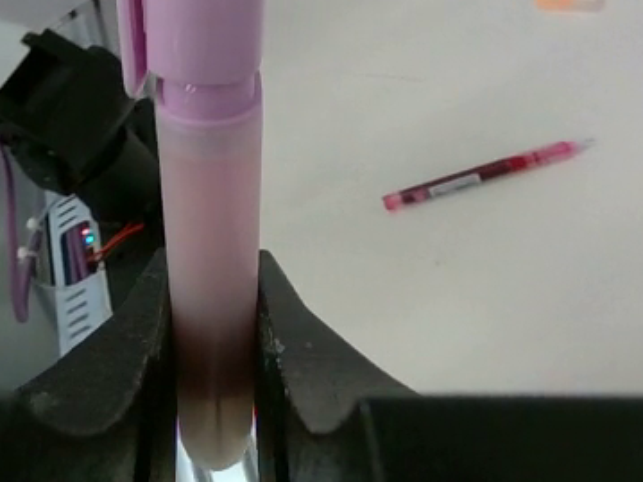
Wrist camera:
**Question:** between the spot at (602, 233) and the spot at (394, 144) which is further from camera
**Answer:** The spot at (394, 144)

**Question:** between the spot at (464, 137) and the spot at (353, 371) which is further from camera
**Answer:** The spot at (464, 137)

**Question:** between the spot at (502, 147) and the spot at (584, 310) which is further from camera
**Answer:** The spot at (502, 147)

